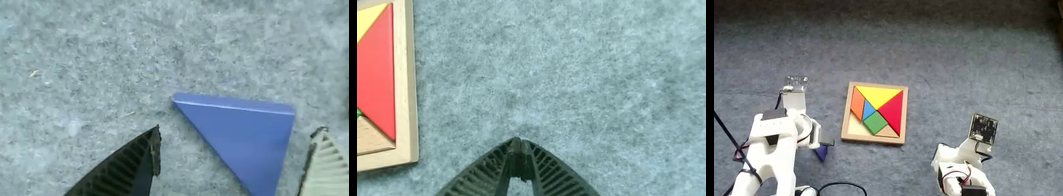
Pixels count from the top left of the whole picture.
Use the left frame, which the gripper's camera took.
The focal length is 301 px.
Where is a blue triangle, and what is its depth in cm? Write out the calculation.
Location: (241, 135)
Edges: (219, 155), (279, 103)
Span in pixels = sqrt((279 - 219)^2 + (155 - 103)^2) = 79 px
Physical span ≈ 3.1 cm
Distance from the camera = focal length * physical span / span in pixels = 301 * 3.1 / 79 = 11.8 cm
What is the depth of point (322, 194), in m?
0.085
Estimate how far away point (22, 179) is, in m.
0.137
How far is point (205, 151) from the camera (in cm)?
12.9
